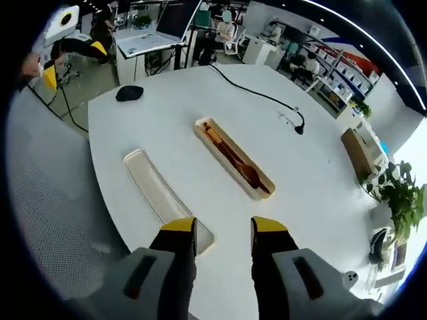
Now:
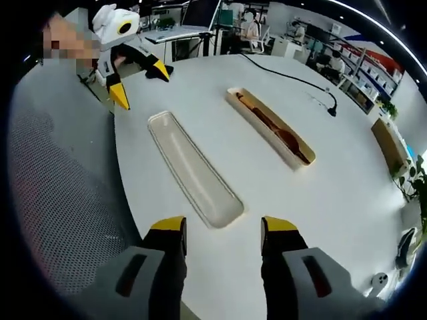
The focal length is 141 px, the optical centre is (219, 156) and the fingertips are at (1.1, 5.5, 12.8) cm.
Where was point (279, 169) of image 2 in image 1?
[242, 201]
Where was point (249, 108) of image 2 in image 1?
[215, 143]
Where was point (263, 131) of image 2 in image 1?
[227, 167]
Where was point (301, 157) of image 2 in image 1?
[262, 188]
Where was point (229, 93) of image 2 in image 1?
[197, 126]
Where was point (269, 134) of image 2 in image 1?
[232, 170]
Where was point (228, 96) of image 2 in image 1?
[196, 128]
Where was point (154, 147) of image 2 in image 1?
[133, 188]
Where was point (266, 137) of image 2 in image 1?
[230, 172]
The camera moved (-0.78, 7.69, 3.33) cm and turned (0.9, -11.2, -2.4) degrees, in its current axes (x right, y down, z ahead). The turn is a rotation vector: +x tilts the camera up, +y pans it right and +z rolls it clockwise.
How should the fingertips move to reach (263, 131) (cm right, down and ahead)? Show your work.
Match in image 1: (227, 167)
Lens distortion: small
Without the rotation = (227, 167) rotated by (-0.9, 11.2, 2.4) degrees = (255, 171)
Disparity in y = 171 - 131 = 40 px
Pixels from centre = 171 - 156 = 15 px
Depth = (focal length * move down - pixels from centre * move ahead) / disparity = (141 * 7.69 - 15 * 3.33) / 40 = (1084.29 - 49.95) / 40 = 1034.34 / 40 = 25.9 cm
Right of the camera ~ 8.3 cm
Down from the camera ~ -4.7 cm
From the fingertips = (right, down, depth) - fingertips = (8.3, -4.7, 25.9) - (1.1, 5.5, 12.8) = (7.2, -10.2, 13.1) cm
Between the fingers? no
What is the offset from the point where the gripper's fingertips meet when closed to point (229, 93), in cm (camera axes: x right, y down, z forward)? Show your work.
Match in image 1: (197, 126)
Lens distortion: too large to triangulate
Depth by eye ~ 30.2 cm
Right of the camera ~ 2.3 cm
Down from the camera ~ -14.4 cm
From the fingertips = (right, down, depth) - fingertips = (2.3, -14.4, 30.2) - (1.1, 5.5, 12.8) = (1.2, -19.9, 17.4) cm
Between the fingers? no
